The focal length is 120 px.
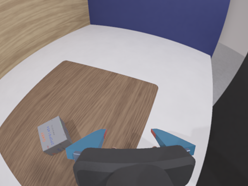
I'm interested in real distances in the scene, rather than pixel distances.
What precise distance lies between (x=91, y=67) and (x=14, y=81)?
1.233ft

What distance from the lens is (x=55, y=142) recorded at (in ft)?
0.616

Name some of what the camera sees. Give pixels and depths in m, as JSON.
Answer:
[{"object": "box", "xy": [54, 136], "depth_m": 0.195}]

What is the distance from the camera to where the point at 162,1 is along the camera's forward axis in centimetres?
45.8

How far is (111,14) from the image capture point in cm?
66.6

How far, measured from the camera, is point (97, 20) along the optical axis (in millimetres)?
754

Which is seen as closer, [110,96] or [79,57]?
[110,96]

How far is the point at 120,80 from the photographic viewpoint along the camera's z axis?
0.355 meters

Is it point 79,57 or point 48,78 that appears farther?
point 79,57

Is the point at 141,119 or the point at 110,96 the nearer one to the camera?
the point at 141,119

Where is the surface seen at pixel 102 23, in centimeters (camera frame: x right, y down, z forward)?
(-15.5, -50.9, 74.9)

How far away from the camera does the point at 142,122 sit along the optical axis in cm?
26.1

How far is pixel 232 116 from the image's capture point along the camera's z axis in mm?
393

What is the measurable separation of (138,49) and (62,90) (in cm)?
35.7

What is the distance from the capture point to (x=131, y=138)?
235 mm

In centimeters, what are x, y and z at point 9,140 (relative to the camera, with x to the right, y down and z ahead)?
(-32.1, 13.2, 20.2)

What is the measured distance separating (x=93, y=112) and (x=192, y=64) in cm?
41.8

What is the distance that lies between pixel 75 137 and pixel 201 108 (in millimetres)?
336
